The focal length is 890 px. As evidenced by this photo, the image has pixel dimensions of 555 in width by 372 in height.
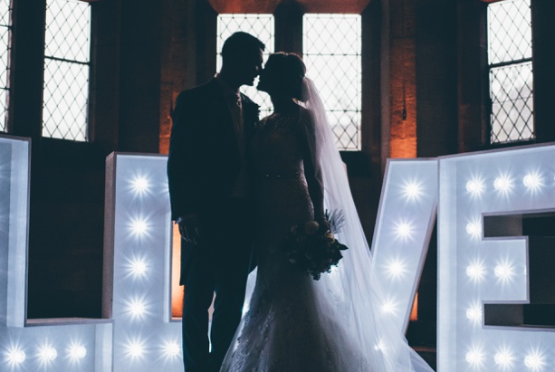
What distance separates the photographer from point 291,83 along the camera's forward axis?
4.81 meters

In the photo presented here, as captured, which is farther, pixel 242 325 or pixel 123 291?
pixel 123 291

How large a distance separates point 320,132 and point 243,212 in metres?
0.60

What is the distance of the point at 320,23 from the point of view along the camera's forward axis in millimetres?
8957

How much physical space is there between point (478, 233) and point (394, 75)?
3441 mm

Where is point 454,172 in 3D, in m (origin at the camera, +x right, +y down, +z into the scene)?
(1.08, -0.08, 5.44)

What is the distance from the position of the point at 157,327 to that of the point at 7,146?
143 cm

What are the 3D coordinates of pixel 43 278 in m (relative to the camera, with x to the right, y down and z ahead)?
(-2.10, 0.83, 8.04)

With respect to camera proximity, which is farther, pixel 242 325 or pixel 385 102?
pixel 385 102

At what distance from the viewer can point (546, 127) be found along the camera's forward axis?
8.06 meters

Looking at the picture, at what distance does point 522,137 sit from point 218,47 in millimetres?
3078

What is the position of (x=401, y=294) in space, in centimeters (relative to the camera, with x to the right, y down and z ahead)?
(74, 65, 532)

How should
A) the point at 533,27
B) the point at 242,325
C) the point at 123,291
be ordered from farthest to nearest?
the point at 533,27 → the point at 123,291 → the point at 242,325

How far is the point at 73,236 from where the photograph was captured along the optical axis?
817 centimetres

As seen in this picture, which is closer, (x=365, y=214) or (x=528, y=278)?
(x=528, y=278)

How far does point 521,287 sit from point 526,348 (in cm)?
35

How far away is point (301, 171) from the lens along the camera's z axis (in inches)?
189

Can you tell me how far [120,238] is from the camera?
5546 millimetres

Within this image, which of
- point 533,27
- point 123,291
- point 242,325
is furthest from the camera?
point 533,27

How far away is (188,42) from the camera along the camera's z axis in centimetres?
853

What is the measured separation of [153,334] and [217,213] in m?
1.18

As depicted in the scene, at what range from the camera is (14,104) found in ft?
26.7

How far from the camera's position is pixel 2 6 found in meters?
8.25
